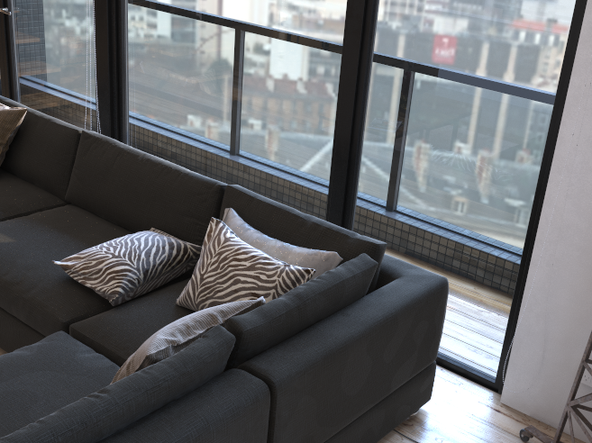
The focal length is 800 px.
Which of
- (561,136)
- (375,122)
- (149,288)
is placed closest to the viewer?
(561,136)

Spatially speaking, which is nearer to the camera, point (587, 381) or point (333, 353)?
point (333, 353)

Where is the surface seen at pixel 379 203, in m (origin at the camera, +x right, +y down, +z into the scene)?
(0.37, -0.08, 3.48)

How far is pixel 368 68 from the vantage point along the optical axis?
3.34 metres

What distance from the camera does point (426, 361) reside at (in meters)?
2.99

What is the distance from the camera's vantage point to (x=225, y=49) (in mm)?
3847

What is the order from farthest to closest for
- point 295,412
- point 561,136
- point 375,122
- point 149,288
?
point 375,122 > point 149,288 > point 561,136 > point 295,412

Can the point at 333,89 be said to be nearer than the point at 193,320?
No

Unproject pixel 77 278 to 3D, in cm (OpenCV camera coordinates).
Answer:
(-84, 22, 308)

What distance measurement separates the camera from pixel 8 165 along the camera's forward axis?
4.18 metres

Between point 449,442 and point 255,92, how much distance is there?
183cm

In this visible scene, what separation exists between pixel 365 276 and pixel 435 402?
2.60 ft

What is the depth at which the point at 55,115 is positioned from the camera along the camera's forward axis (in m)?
4.91

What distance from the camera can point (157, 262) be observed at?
311 cm

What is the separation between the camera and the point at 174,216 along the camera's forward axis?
135 inches

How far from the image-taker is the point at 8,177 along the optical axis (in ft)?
13.6

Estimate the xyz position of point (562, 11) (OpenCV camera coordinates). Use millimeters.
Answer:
(923, -728, 2760)

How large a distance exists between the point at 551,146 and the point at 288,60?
129 centimetres

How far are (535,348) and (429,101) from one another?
1060mm

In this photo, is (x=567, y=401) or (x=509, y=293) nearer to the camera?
(x=567, y=401)

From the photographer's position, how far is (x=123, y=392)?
1979 mm

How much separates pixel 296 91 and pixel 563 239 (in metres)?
1.39

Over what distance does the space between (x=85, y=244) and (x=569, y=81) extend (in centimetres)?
205
